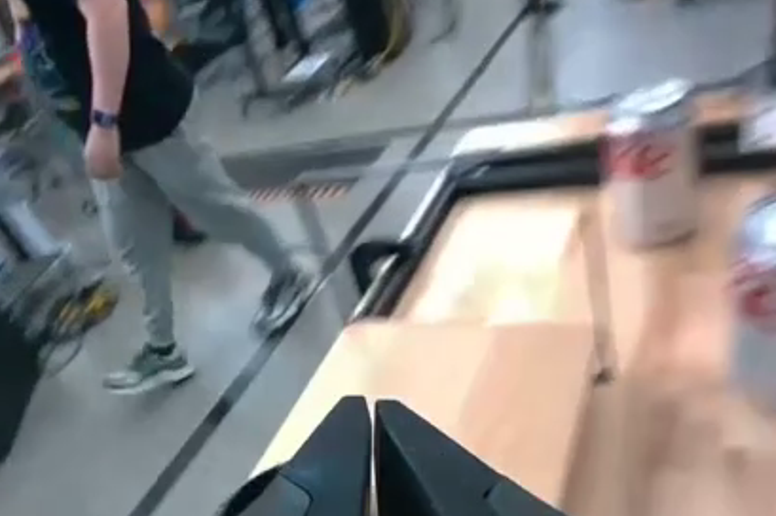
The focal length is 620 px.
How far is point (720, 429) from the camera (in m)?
0.371
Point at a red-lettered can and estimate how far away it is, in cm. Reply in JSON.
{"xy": [647, 150], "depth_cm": 47.4}
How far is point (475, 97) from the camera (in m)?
3.176
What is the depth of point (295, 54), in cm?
442.8
